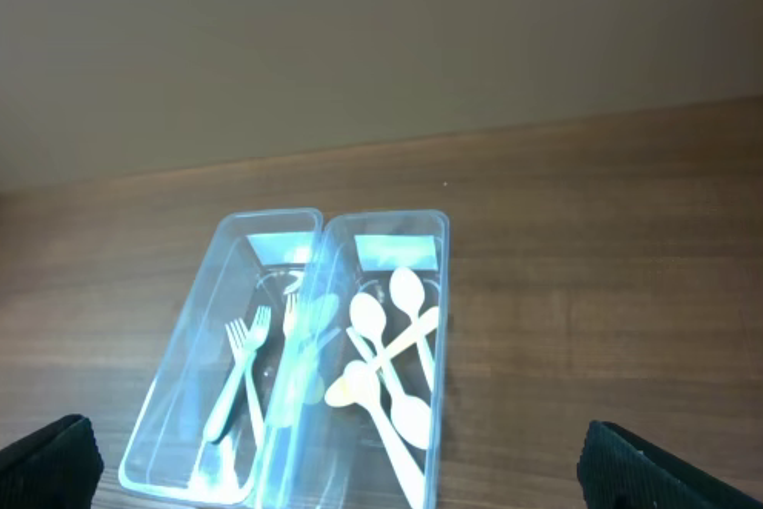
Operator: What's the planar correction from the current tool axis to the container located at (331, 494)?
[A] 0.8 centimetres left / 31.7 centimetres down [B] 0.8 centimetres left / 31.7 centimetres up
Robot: [A]
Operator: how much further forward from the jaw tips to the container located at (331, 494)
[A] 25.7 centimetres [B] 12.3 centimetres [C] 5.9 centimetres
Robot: [A]
